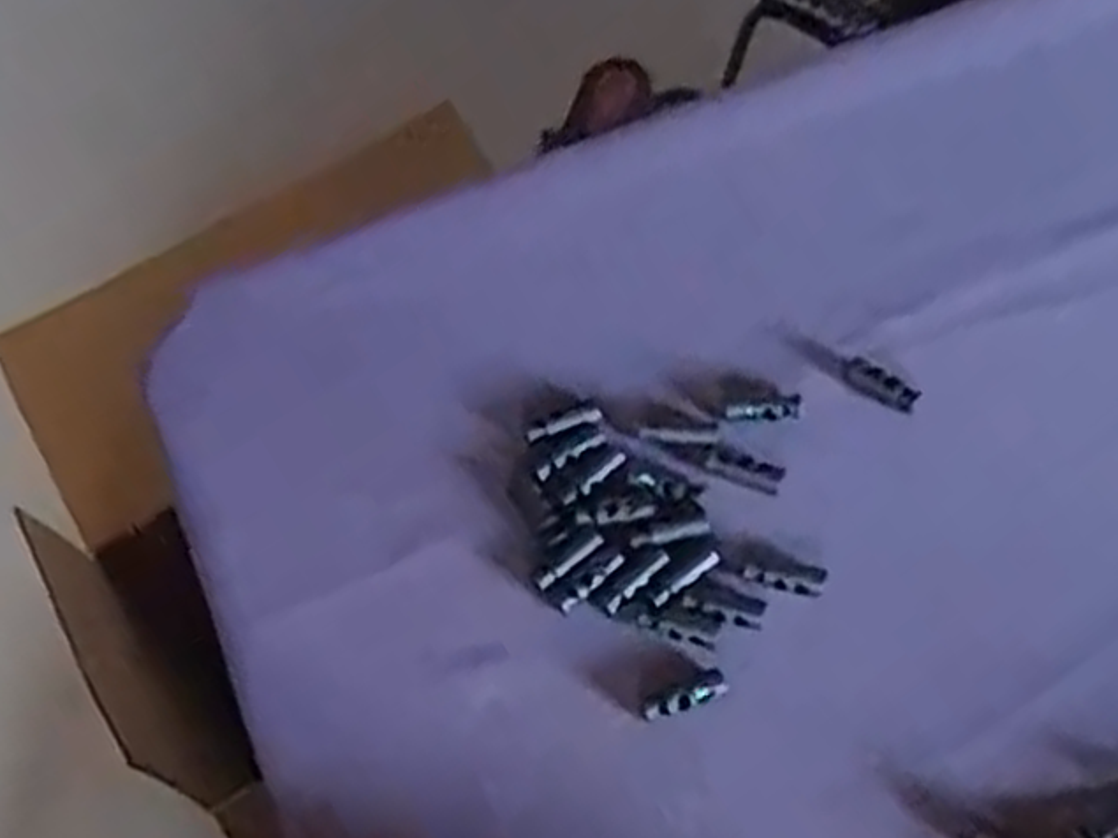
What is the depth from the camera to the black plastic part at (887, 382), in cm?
38.5
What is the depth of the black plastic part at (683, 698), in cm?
34.6
